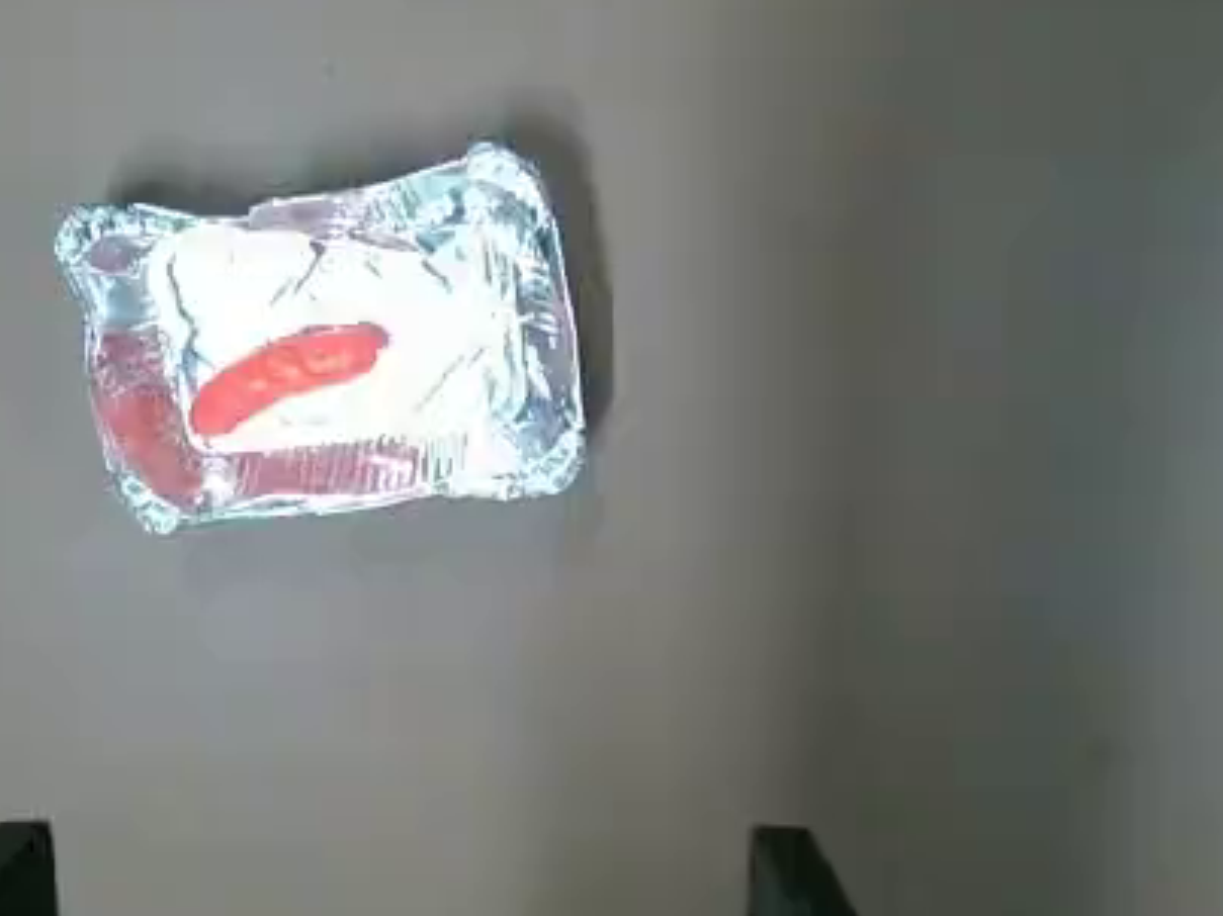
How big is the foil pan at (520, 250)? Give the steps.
Real span ≈ 23.0 cm
Edge pixels: (89, 387), (575, 309)
Span in the image = sqrt((575 - 89)^2 + (387 - 309)^2) = 492 px
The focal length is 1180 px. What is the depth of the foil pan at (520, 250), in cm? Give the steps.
Depth = focal length * real span / span in the image = 1180 * 23.0 / 492 = 55.2 cm
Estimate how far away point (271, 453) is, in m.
0.576
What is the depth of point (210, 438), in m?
0.579
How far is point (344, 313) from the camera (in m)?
0.556
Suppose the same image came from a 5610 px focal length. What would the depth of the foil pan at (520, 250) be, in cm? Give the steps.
Depth = focal length * real span / span in the image = 5610 * 23.0 / 492 = 262.3 cm
